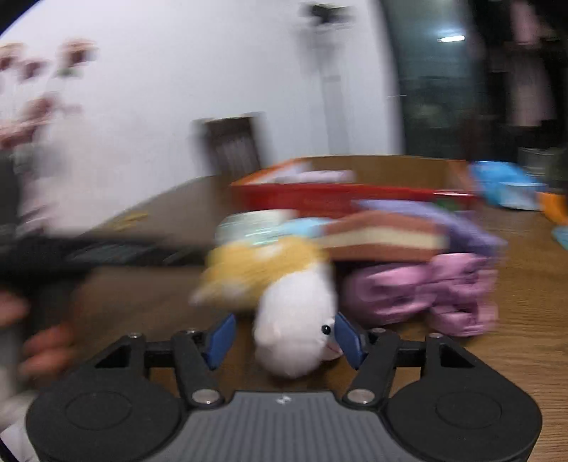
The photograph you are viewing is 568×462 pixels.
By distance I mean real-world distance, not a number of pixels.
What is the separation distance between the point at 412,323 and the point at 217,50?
1307 mm

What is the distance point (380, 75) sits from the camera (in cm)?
142.4

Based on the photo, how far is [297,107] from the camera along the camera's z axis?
1.61 metres

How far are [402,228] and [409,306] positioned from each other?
57 millimetres

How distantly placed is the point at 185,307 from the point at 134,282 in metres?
0.12

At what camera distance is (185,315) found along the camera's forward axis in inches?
9.54

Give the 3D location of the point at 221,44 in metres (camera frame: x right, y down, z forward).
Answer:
(-0.302, -0.999, 0.919)

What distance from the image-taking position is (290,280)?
0.573 feet

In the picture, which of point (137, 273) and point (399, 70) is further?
point (399, 70)

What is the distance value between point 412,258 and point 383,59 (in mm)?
1912

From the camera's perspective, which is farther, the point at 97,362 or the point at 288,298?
the point at 288,298

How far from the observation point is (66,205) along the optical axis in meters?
0.55

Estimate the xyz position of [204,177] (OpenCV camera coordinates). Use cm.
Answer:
(-30.8, -30.0, 93.8)

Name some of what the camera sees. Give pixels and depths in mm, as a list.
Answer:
- red box (319, 197): 320 mm
- lilac cloth (319, 175): 493 mm

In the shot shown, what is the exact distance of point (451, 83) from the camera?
4.266 ft

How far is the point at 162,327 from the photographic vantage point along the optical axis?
23.0 cm

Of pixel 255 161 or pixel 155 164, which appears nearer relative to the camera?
pixel 155 164

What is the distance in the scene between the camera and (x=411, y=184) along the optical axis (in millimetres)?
450
